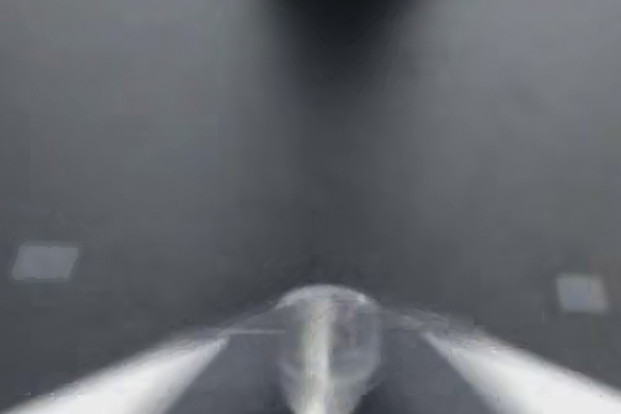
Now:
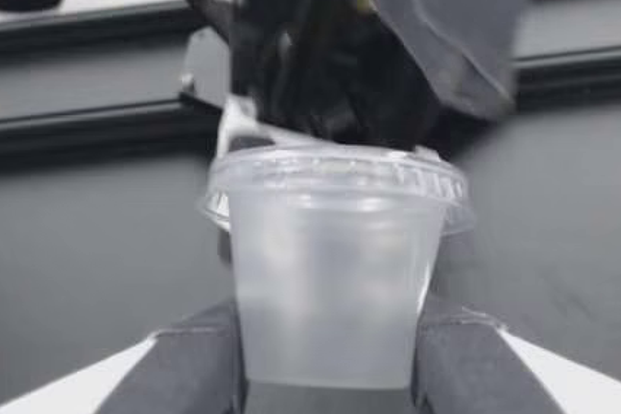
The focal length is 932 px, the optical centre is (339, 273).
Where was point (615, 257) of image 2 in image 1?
[565, 69]
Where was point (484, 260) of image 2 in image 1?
[453, 52]
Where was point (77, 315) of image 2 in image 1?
[83, 37]
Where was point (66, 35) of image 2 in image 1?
out of view
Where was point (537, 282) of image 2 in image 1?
[495, 77]
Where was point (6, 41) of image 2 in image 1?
out of view
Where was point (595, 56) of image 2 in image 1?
out of view
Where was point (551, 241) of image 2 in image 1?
[513, 46]
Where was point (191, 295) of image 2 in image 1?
[190, 37]
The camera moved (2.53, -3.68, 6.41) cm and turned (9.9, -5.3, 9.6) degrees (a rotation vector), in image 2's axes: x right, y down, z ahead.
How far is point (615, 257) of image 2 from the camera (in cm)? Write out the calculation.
Same point in image 1: (565, 69)
Lens distortion: small
With the camera's turn undone = (565, 69) rotated by (-9.9, 5.3, -9.6) degrees = (627, 188)
Shift in y = 188 − 257 = -69 px
Pixels from centre = 188 − 273 = -85 px
Depth = (focal length × move down − pixels from centre × move ahead) ÷ shift = (932 × (-3.68) − (-85) × 6.41) ÷ (-69) = (-3429.76 − (-544.85)) ÷ (-69) = -2884.91 ÷ (-69) = 41.8 cm
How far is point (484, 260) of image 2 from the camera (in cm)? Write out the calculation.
Same point in image 1: (453, 52)
Lens distortion: small
With the camera's turn undone = (453, 52) rotated by (-9.9, 5.3, -9.6) degrees = (512, 192)
Shift in y = 192 − 260 = -68 px
Pixels from centre = 192 − 273 = -81 px
Depth = (focal length × move down − pixels from centre × move ahead) ÷ shift = (932 × (-3.68) − (-81) × 6.41) ÷ (-68) = (-3429.76 − (-519.21)) ÷ (-68) = -2910.55 ÷ (-68) = 42.8 cm
